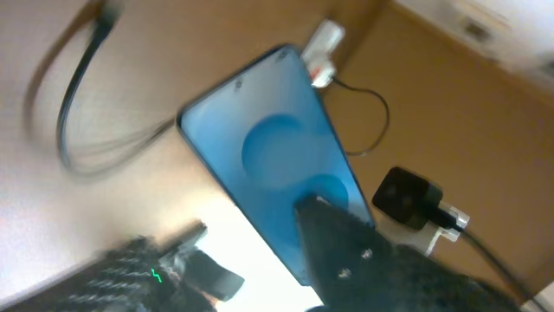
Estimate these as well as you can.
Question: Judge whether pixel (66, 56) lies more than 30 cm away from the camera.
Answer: No.

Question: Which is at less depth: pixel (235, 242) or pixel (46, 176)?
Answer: Pixel (46, 176).

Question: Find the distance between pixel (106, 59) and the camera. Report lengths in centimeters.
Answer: Around 19.5 cm.

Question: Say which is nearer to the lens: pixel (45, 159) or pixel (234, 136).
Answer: Pixel (234, 136).

